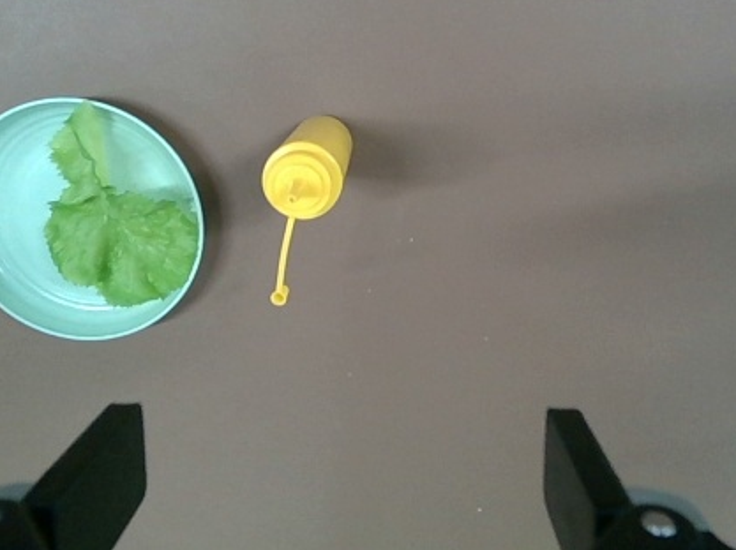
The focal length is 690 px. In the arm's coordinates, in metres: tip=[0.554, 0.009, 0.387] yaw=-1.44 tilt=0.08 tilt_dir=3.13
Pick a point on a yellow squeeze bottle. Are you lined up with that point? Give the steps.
Yellow squeeze bottle: at (307, 168)
Spot straight below the gripper: (383, 155)
Error right in the picture ≈ -0.040 m
Error up in the picture ≈ 0.017 m
Picture right, in the arm's axes = (cos(yaw), sin(yaw)) = (cos(-1.44), sin(-1.44)) = (0.130, -0.991)
Picture up, in the arm's axes = (-sin(yaw), cos(yaw)) = (0.991, 0.130)
Move = error right · picture right + error up · picture up = -0.040 · (0.130, -0.991) + 0.017 · (0.991, 0.130) = (0.012, 0.042) m
Goal = tip + move = (0.554, 0.009) + (0.012, 0.042) = (0.566, 0.051) m
Distance to move = √(0.012² + 0.042²) = 0.044 m
Lined up (within 0.02 m)? 0.044 ≥ 0.02, so no
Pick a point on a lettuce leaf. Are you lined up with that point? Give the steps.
Lettuce leaf: at (112, 235)
Spot straight below the gripper: (383, 155)
Error right in the picture ≈ -0.218 m
Error up in the picture ≈ -0.060 m
Picture right, in the arm's axes = (cos(yaw), sin(yaw)) = (cos(-1.44), sin(-1.44)) = (0.130, -0.991)
Picture up, in the arm's axes = (-sin(yaw), cos(yaw)) = (0.991, 0.130)
Move = error right · picture right + error up · picture up = -0.218 · (0.130, -0.991) + (-0.060) · (0.991, 0.130) = (-0.088, 0.208) m
Goal = tip + move = (0.554, 0.009) + (-0.088, 0.208) = (0.466, 0.217) m
Distance to move = √((-0.088)² + 0.208²) = 0.226 m
Lined up (within 0.02 m)? 0.226 ≥ 0.02, so no
